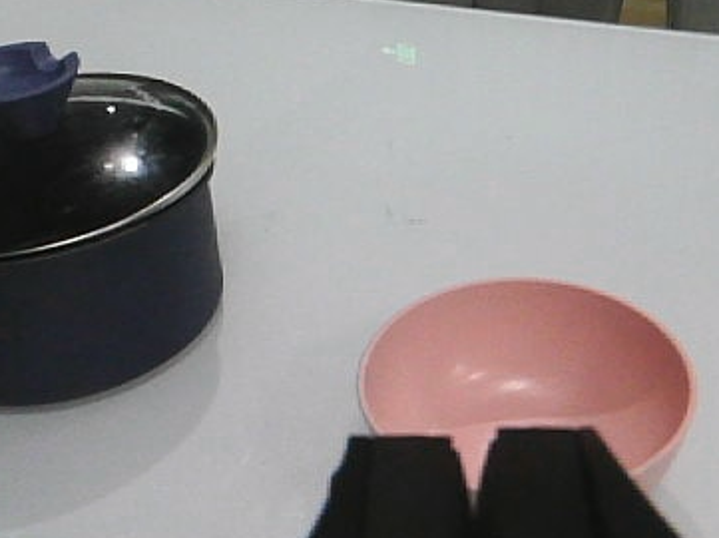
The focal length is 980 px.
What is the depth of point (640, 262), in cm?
56.6
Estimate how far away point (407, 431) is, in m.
0.41
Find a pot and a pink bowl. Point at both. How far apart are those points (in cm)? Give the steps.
Pot: at (32, 232), depth ≈ 42.7 cm
Pink bowl: at (488, 355), depth ≈ 45.2 cm
Gap in the image plane ≈ 20.6 cm
Depth gap = 45.2 − 42.7 = 2.5 cm
Straight-line distance = √(gap in the image plane² + depth gap²) = √(20.6² + 2.5²) = 20.8 cm
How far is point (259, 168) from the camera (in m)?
0.67
